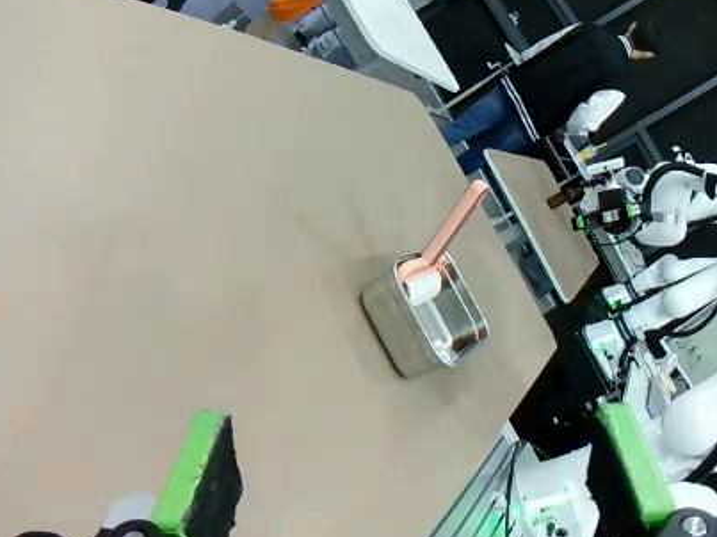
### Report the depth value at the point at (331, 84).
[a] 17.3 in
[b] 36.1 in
b

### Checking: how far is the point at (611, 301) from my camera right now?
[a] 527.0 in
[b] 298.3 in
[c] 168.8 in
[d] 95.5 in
d

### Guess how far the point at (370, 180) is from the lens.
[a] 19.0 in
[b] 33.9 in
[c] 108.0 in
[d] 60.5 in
b

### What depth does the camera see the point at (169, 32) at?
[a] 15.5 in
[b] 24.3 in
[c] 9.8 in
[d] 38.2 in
b

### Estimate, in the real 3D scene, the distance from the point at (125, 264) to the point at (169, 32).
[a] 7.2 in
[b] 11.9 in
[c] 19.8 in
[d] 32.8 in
b

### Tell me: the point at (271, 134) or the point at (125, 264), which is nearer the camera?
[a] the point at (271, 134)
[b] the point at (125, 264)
b

